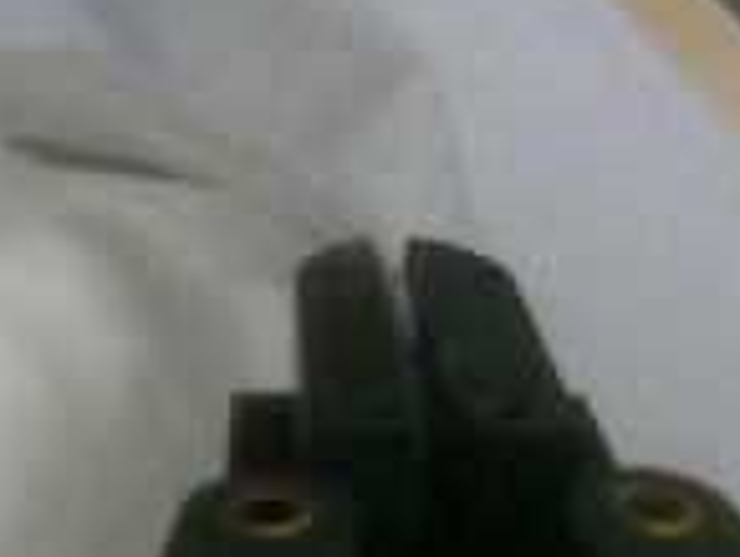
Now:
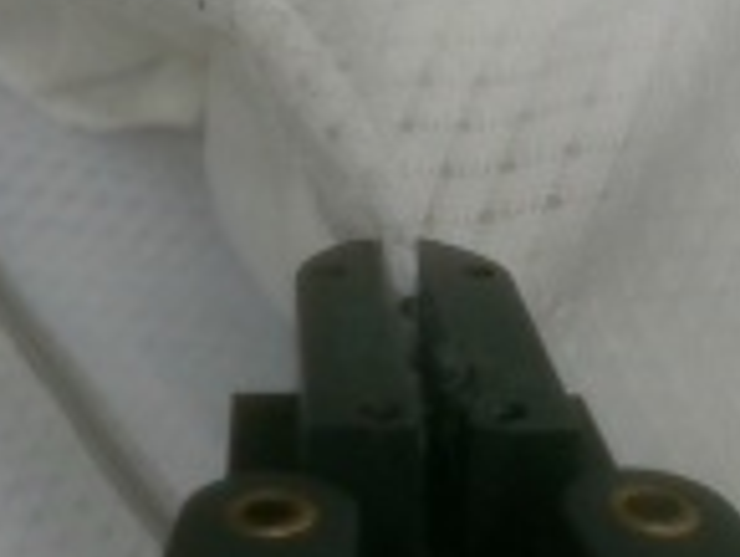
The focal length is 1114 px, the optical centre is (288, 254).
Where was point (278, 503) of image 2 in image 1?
on the gripper
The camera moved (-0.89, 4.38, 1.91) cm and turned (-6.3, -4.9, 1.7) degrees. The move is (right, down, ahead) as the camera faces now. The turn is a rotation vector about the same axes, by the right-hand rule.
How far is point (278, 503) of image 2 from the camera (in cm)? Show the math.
Match in image 1: it moves with the camera, so can't triangulate
Depth ≈ 7.2 cm
